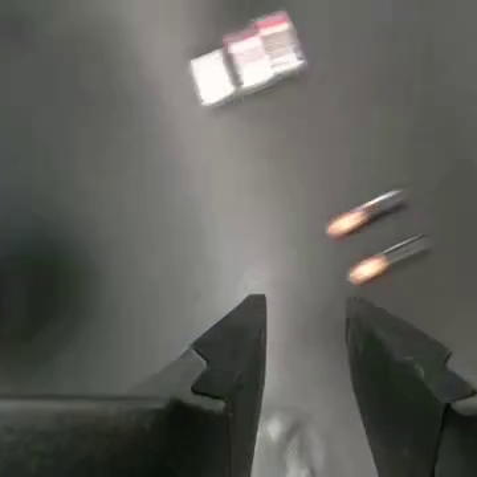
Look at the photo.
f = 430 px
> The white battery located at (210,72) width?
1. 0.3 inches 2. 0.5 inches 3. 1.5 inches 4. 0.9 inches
4
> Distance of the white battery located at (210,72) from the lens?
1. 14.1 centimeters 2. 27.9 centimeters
2
